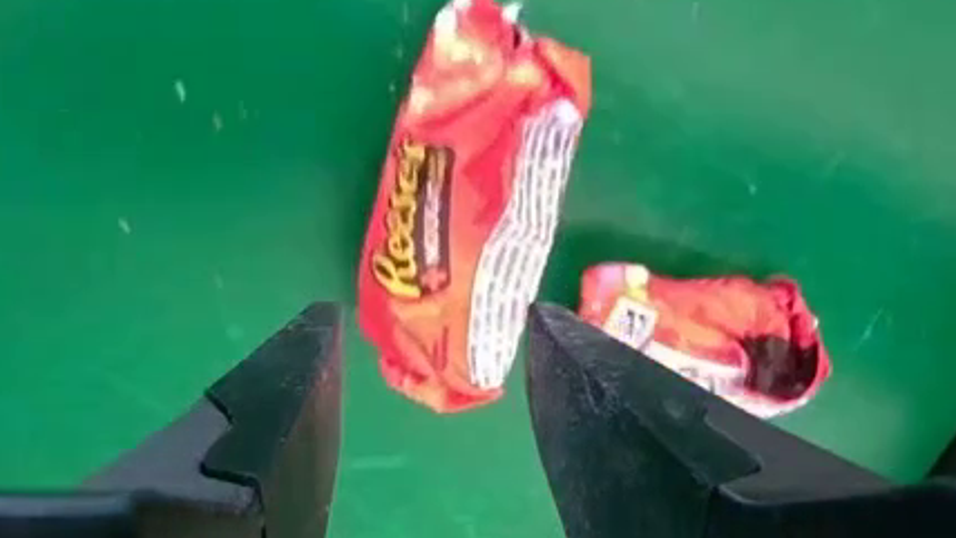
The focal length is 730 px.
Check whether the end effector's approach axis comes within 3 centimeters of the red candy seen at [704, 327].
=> No.
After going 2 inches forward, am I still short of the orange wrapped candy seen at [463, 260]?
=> No.
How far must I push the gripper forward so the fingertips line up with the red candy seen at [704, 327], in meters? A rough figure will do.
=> About 0.04 meters.
